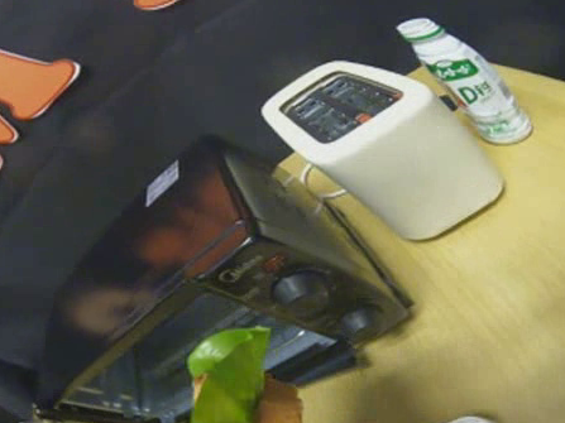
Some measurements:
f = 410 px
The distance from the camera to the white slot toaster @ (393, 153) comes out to 30.1 cm.
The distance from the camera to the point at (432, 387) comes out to 28.7 cm.
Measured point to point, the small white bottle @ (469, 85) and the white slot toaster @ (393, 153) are 14.2 cm apart.
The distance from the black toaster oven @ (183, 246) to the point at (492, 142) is 32.2 cm.
